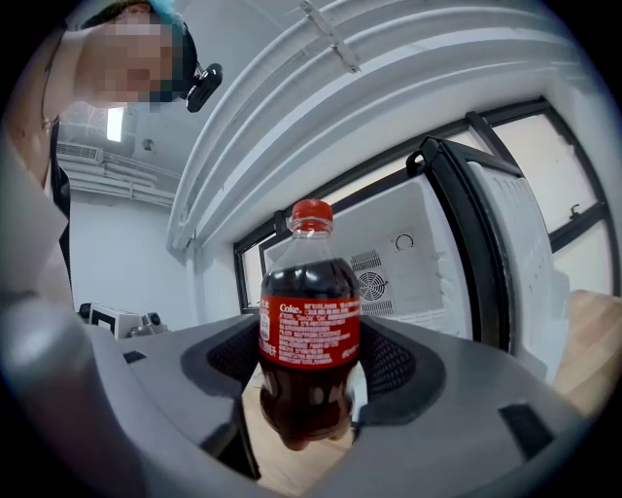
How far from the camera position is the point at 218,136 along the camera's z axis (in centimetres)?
67.5

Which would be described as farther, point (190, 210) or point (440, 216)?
point (190, 210)

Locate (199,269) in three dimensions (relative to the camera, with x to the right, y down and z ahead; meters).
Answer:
(-1.751, 0.373, 1.945)

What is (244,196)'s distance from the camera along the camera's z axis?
129.7 cm

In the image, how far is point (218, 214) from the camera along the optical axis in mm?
1501

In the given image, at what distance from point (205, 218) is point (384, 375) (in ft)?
6.538

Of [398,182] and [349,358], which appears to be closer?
[349,358]

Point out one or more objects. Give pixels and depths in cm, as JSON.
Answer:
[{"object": "cola bottle", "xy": [309, 340], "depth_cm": 6.1}]

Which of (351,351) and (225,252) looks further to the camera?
(225,252)

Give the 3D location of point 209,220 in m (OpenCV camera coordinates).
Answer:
(-1.254, -0.313, 1.567)

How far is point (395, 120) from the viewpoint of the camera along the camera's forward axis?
0.588 meters

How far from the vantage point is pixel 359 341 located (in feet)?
0.257

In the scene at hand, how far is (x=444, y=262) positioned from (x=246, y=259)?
1881mm

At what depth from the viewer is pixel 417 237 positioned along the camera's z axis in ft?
1.099

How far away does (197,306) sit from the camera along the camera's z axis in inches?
68.28

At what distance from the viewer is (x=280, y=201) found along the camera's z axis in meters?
1.200

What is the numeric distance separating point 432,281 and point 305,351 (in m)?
0.388

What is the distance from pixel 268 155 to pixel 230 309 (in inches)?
66.91
